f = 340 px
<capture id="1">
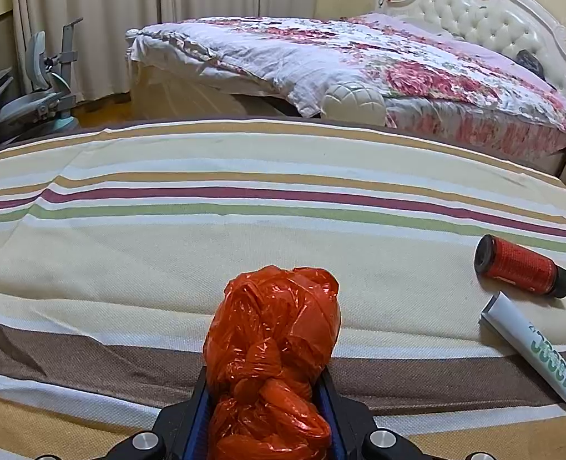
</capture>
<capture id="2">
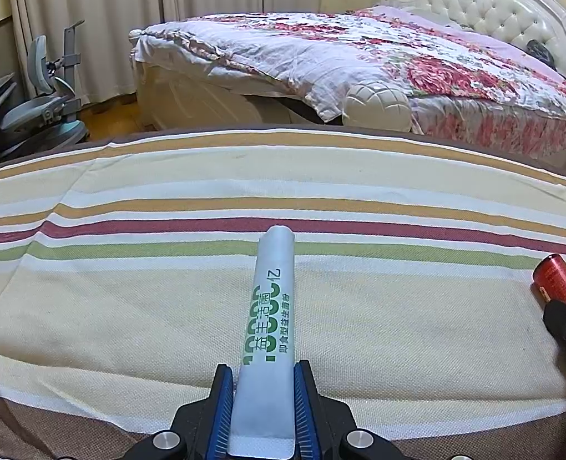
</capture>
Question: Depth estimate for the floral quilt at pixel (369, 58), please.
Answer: 520mm.

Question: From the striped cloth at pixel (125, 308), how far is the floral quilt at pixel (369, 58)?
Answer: 550mm.

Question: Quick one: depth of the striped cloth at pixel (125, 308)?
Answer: 141mm.

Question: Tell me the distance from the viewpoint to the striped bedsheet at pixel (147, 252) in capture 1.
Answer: 170mm.

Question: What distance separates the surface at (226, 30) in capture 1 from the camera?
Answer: 908mm.

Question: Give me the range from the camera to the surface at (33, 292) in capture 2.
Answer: 144mm.

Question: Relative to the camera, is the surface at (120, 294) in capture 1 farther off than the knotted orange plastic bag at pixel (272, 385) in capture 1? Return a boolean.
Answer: True

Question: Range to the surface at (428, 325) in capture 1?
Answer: 145mm.

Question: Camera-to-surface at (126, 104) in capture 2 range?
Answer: 2367mm.

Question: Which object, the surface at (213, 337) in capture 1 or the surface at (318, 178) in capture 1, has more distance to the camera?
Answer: The surface at (318, 178) in capture 1.

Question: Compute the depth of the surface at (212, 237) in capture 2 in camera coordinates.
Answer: 180mm.

